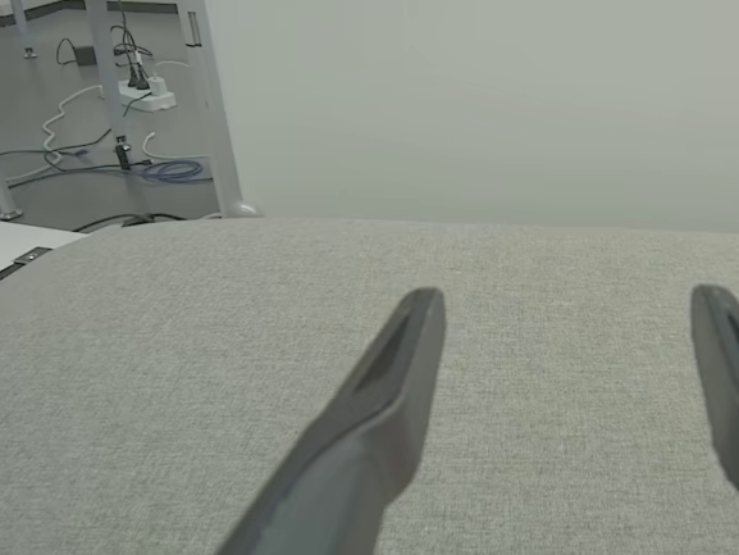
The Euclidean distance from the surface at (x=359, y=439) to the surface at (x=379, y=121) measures 25.5 inches.
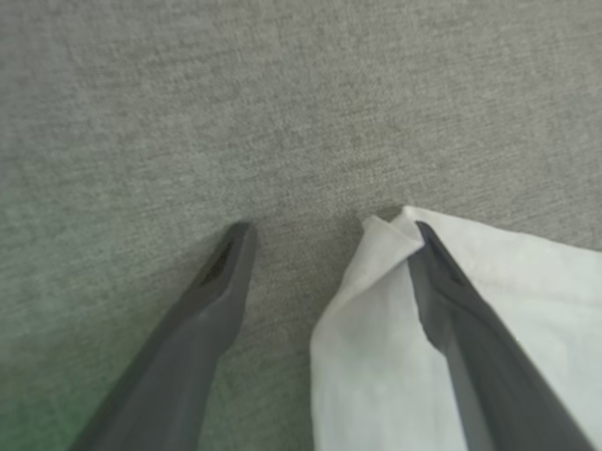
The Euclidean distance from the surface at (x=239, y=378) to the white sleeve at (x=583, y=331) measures 4.2 inches.
